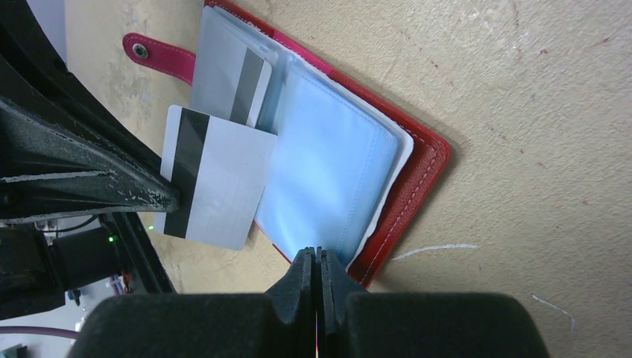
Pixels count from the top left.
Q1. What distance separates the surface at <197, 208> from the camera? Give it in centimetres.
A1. 18.2 cm

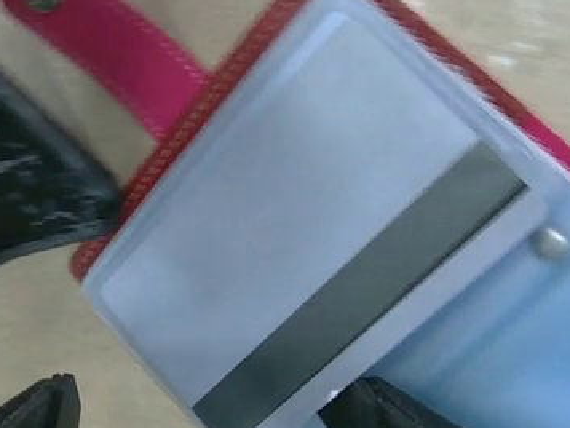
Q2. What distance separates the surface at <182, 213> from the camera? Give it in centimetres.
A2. 15.9 cm

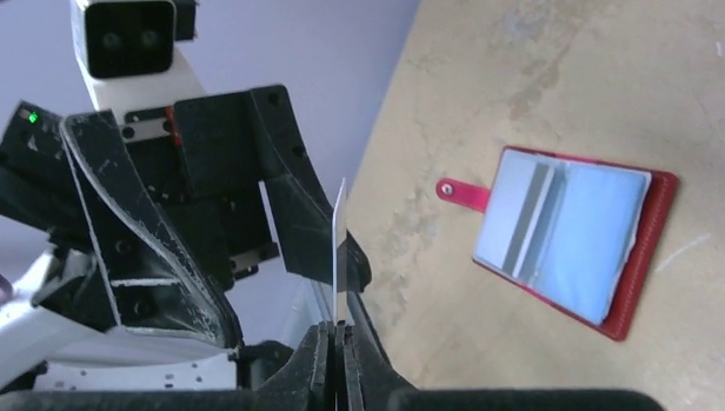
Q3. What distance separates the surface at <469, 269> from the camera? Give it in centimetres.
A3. 46.0 cm

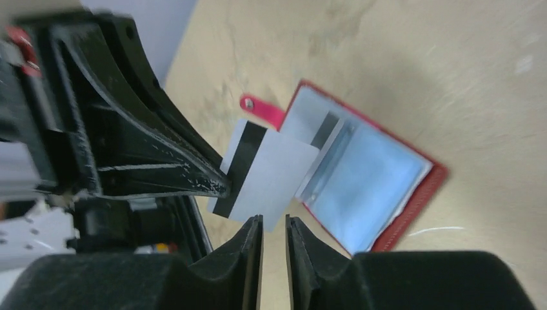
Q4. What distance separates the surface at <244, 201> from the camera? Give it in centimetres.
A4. 19.7 cm

